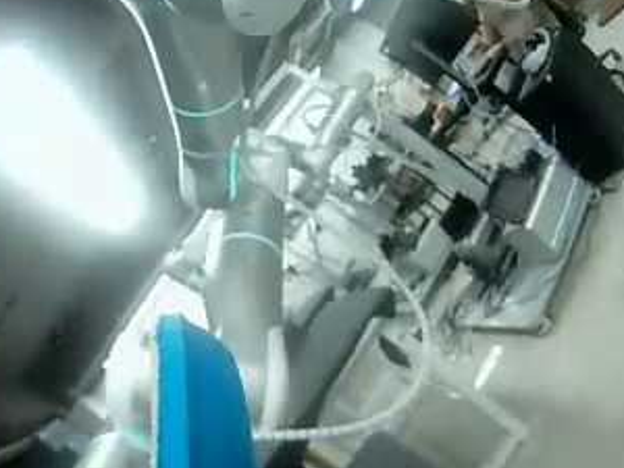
> Find out if point (352, 59) is farther than 2.5 meters from the camera
yes
> How much more distant from the viewpoint is point (506, 105) than point (221, 115), in meters? Roughly is fine. Tell me briefly.
Looks like 1.4 meters.
> Hey, which is nearer the camera, point (96, 154) or point (494, 202)? Tell me briefly.
I'd say point (494, 202).
> Estimate the distance from the camera to point (38, 302). In meters, please. Roughly is fine. Tell me briefly.
Somewhere near 3.9 meters.
> From where this photo was taken, how far away is point (36, 88), in meters? Roughly is fine. Tell me briefly.
It's 2.2 meters away.
> Between point (36, 88) and point (494, 202), how far is it, in meters? Roughly is fine. Tell me briefly.
roughly 2.6 meters
